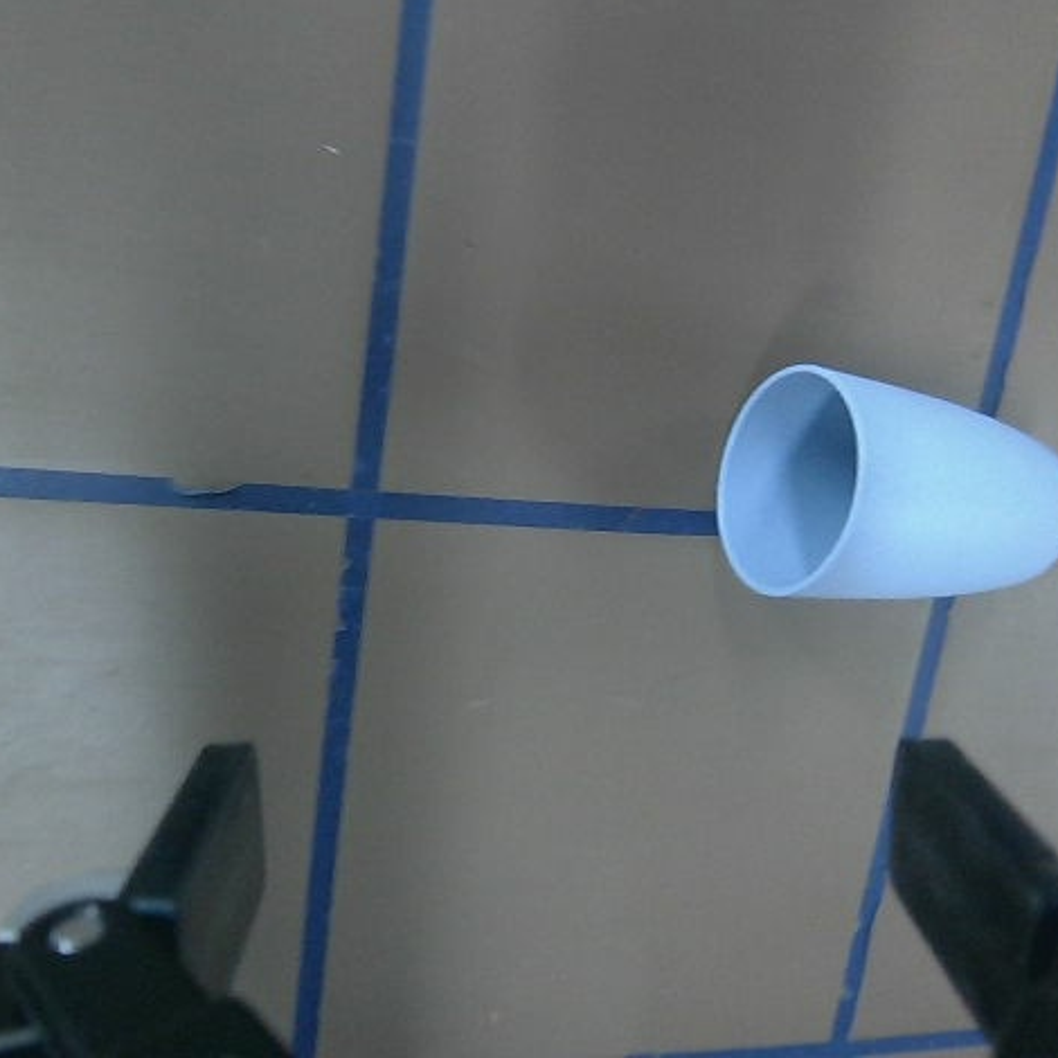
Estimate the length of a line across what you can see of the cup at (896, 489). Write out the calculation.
True span ~ 6.9 cm
Edges: (892, 597), (900, 388)
Apparent span = sqrt((900 - 892)**2 + (597 - 388)**2) = 209 px
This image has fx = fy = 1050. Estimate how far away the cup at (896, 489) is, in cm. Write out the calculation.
Distance = focal length * true span / apparent span = 1050 * 6.9 / 209 = 34.7 cm
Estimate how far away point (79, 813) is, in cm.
37.1
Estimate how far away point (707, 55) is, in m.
0.354
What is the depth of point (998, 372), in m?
0.409
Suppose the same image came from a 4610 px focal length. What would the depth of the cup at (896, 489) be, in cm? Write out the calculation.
Distance = focal length * true span / apparent span = 4610 * 6.9 / 209 = 152.2 cm
